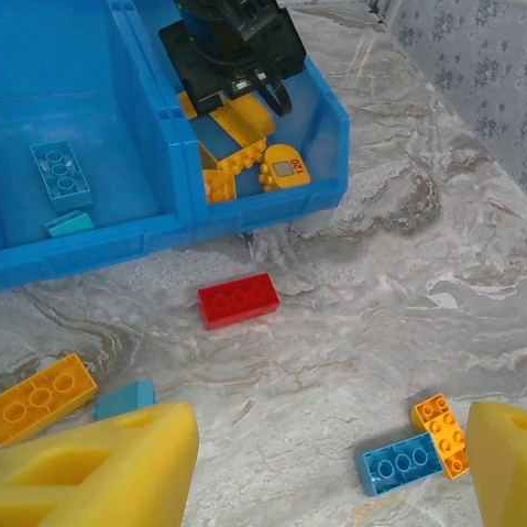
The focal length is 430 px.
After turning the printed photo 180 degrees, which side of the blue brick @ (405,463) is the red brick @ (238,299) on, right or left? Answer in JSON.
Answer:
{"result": "right"}
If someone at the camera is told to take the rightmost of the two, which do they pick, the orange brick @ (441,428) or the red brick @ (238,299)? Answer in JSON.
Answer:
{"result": "the orange brick"}
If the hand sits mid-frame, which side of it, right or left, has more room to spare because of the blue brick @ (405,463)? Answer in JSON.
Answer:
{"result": "left"}
